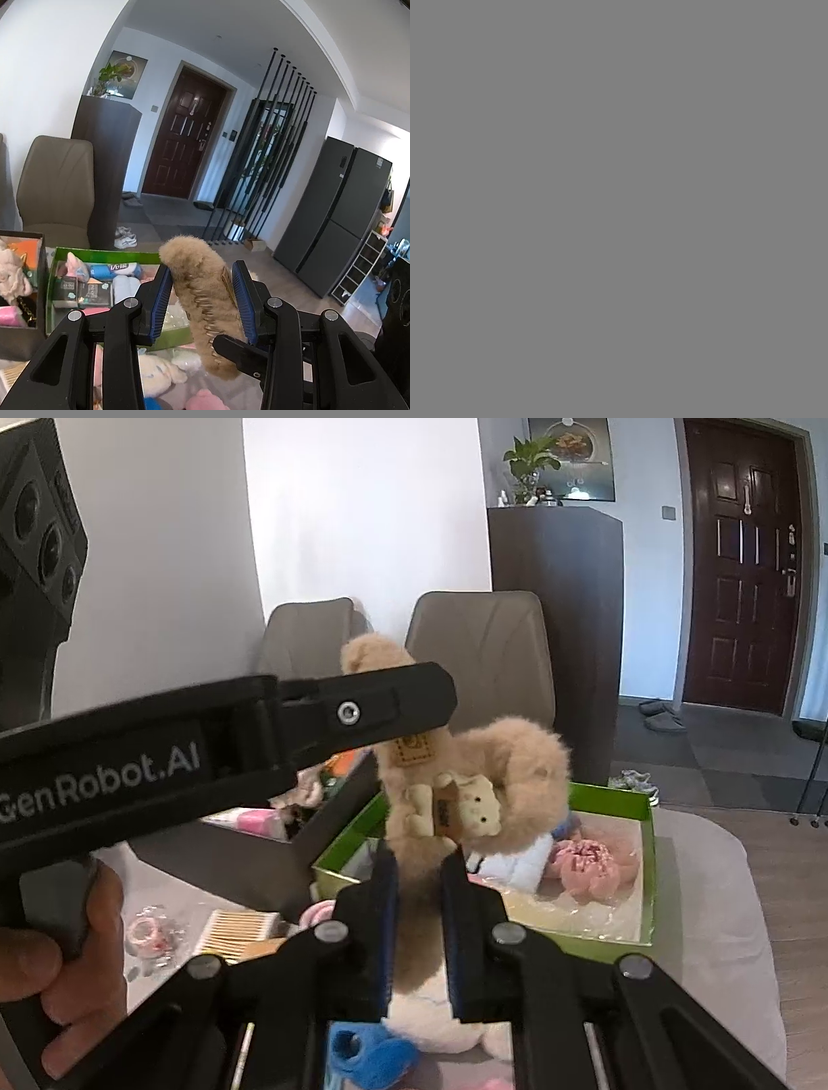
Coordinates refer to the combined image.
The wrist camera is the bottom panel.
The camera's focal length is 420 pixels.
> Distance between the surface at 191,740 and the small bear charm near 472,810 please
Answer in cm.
8.7 centimeters
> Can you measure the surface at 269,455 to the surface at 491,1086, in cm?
173.0 centimeters
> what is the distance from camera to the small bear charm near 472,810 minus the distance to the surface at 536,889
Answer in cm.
-22.0 centimeters
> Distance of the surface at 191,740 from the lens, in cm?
4.9 centimeters
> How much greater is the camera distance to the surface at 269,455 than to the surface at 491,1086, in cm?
94.0 centimeters
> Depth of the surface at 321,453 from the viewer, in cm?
111.0 centimeters
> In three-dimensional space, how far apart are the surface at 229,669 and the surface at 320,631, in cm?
36.6 centimeters
